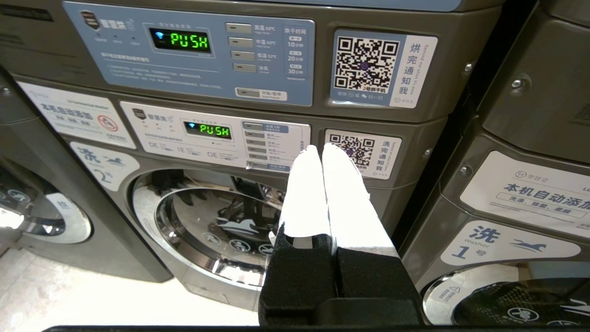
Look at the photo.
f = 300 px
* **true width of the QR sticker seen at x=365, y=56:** 6 centimetres.
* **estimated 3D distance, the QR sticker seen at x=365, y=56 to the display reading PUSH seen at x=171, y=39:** 21 centimetres.
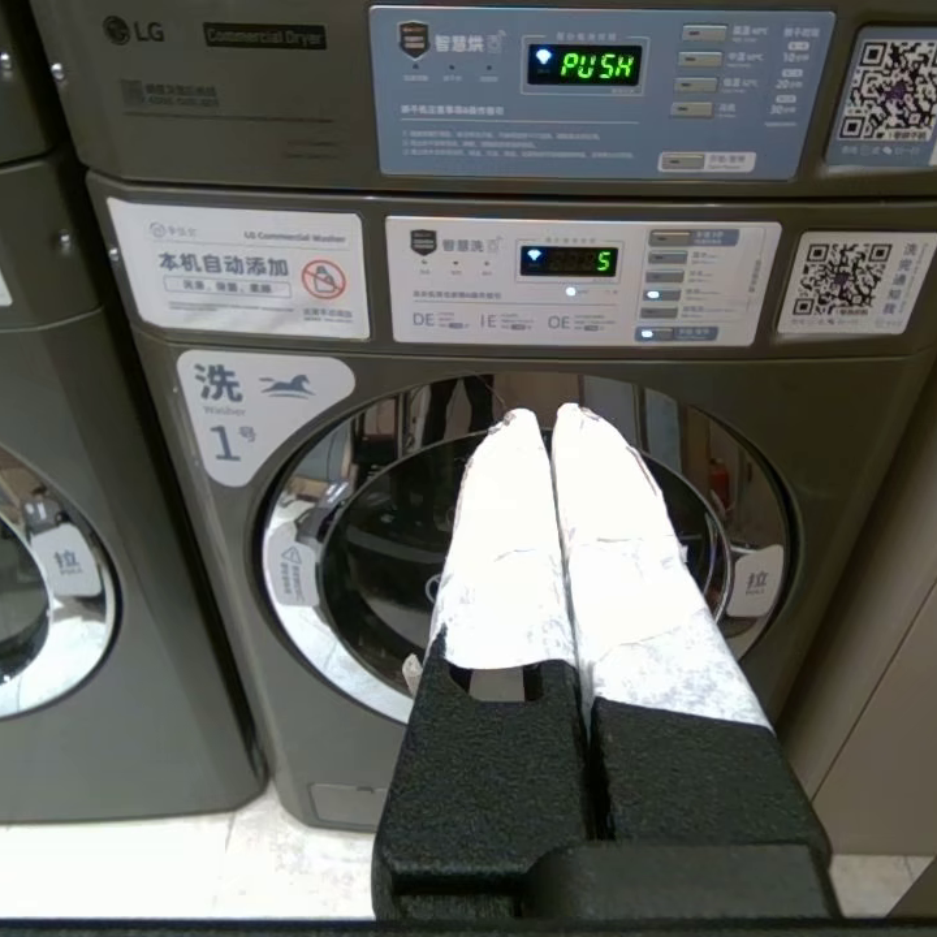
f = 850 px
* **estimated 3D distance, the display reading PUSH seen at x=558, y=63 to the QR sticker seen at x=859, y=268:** 27 centimetres.
